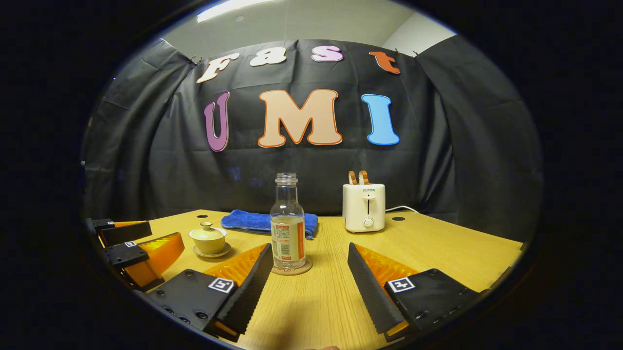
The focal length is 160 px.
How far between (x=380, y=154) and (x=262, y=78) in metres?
0.81

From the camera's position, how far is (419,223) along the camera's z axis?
0.49 m

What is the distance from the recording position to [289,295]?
17.8cm

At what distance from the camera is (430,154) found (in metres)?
0.64

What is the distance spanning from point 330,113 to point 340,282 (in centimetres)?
73.6

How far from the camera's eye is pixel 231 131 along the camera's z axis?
27.63 inches

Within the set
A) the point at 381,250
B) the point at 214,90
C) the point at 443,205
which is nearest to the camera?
the point at 381,250

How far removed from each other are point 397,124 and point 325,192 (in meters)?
0.54

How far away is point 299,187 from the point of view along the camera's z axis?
28.62 inches

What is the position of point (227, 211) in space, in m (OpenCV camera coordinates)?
(-0.468, 0.202, 0.743)

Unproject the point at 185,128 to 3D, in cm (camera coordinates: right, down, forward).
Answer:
(-85.6, -38.7, 73.5)

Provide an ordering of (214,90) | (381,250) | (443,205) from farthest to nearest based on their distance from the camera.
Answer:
1. (214,90)
2. (443,205)
3. (381,250)

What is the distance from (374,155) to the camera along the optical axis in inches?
27.18

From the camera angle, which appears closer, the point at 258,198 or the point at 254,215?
the point at 254,215

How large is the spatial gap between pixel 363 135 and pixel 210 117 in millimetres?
851

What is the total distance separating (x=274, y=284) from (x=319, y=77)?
38.53 inches

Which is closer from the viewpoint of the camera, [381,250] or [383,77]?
[381,250]

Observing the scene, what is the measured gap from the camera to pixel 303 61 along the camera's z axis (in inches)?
27.55

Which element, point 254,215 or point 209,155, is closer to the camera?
point 254,215

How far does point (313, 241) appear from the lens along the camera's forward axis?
43.6 centimetres

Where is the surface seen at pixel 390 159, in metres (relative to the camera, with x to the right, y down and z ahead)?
(0.374, -0.106, 0.678)

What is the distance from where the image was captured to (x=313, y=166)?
2.333 feet

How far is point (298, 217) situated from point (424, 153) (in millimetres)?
749
